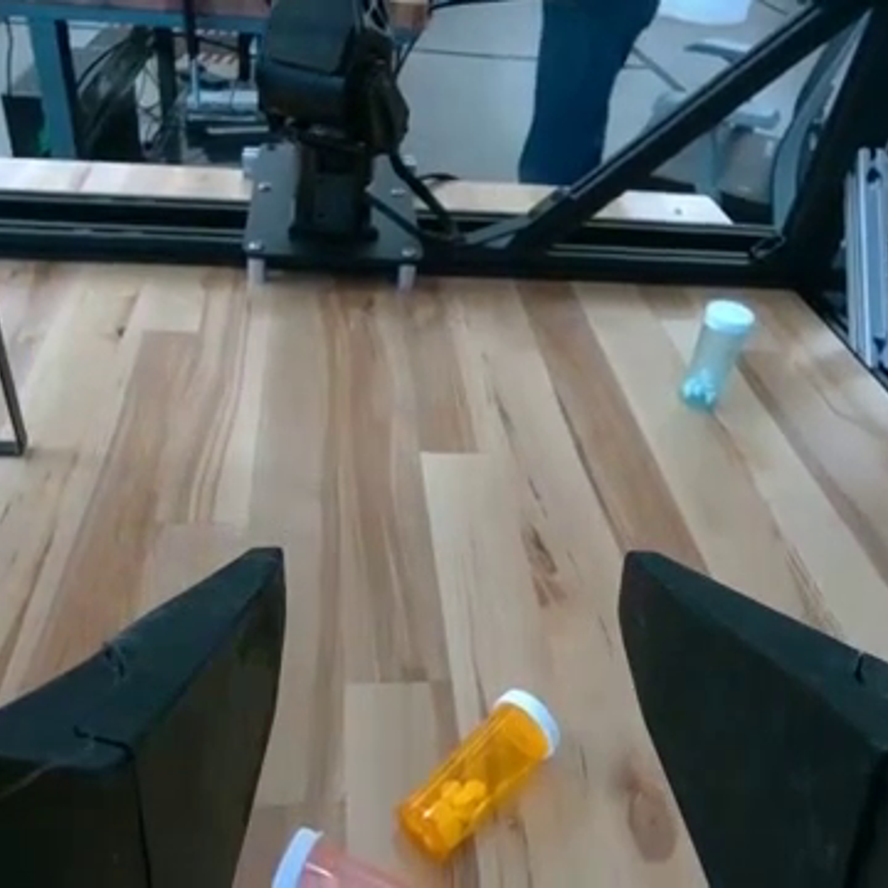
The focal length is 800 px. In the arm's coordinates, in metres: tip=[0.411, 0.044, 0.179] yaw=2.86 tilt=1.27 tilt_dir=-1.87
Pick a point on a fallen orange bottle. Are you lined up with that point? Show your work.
Fallen orange bottle: at (469, 770)
Where the gripper would land if lowered vertically: below the picture
Error right in the picture ≈ 0.027 m
Error up in the picture ≈ 0.081 m
Picture right, in the arm's axes = (cos(yaw), sin(yaw)) = (cos(2.86), sin(2.86)) = (-0.961, 0.278)
Picture up, in the arm's axes = (-sin(yaw), cos(yaw)) = (-0.278, -0.961)
Move = error right × picture right + error up × picture up = 0.027 × (-0.961, 0.278) + 0.081 × (-0.278, -0.961) = (-0.048, -0.070) m
Goal = tip + move = (0.411, 0.044) + (-0.048, -0.070) = (0.363, -0.026) m
Distance to move = √((-0.048)² + (-0.070)²) = 0.085 m
Lined up (within 0.02 m)? 0.085 ≥ 0.02, so no
